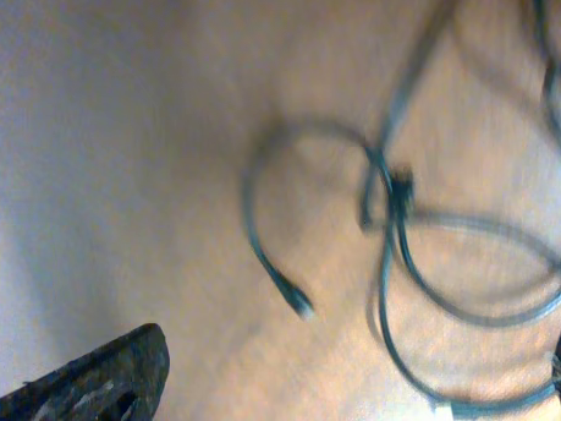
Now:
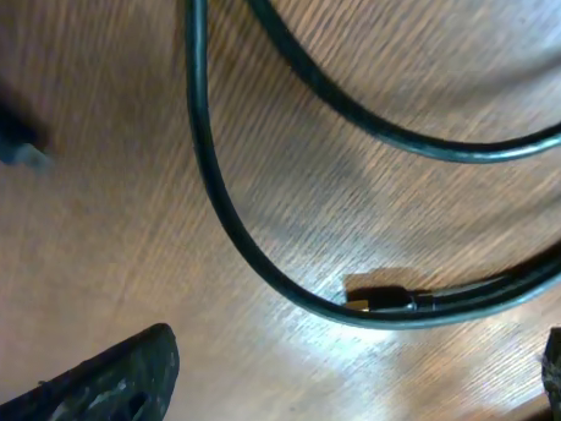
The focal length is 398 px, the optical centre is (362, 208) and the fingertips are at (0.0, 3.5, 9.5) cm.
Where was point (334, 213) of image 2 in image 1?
[433, 350]
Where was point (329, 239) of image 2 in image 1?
[431, 364]
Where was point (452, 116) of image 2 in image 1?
[486, 306]
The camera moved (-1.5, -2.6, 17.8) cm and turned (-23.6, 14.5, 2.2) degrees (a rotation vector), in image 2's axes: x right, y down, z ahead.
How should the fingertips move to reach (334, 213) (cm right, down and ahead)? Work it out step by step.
In image 1: (433, 350)
Lens distortion: small
With the camera's turn undone = (433, 350) rotated by (23.6, -14.5, -2.2) degrees = (331, 178)
Shift in y = 178 - 213 = -35 px
Pixels from centre = 178 - 208 = -30 px
Depth = (focal length * move down - pixels from centre * move ahead) / shift = (398 * (-2.6) - (-30) * 17.8) / (-35) = (-1034.8 - (-534)) / (-35) = -500.8 / (-35) = 14.3 cm
Right of the camera = (x - centre x) * depth / focal length = (334 - 362) * 14.3 / 398 = -1.0 cm
Down from the camera = (y - centre y) * depth / focal length = (213 - 208) * 14.3 / 398 = 0.2 cm
Offset = (right, down, depth) - fingertips = (-1.0, 0.2, 14.3) - (0.0, 3.5, 9.5) = (-1.0, -3.3, 4.8) cm
Would closing now pinch that exact spot? no
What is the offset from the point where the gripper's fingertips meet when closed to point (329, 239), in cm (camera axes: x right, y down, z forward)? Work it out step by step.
In image 1: (431, 364)
Lens distortion: small
With the camera's turn undone = (431, 364) rotated by (23.6, -14.5, -2.2) degrees = (329, 191)
Shift in y = 191 - 239 = -48 px
Pixels from centre = 191 - 208 = -17 px
Depth = (focal length * move down - pixels from centre * move ahead) / shift = (398 * (-2.6) - (-17) * 17.8) / (-48) = (-1034.8 - (-302.6)) / (-48) = -732.2 / (-48) = 15.3 cm
Right of the camera = (x - centre x) * depth / focal length = (329 - 362) * 15.3 / 398 = -1.3 cm
Down from the camera = (y - centre y) * depth / focal length = (239 - 208) * 15.3 / 398 = 1.2 cm
Offset = (right, down, depth) - fingertips = (-1.3, 1.2, 15.3) - (0.0, 3.5, 9.5) = (-1.3, -2.3, 5.8) cm
Would closing now pinch that exact spot? no
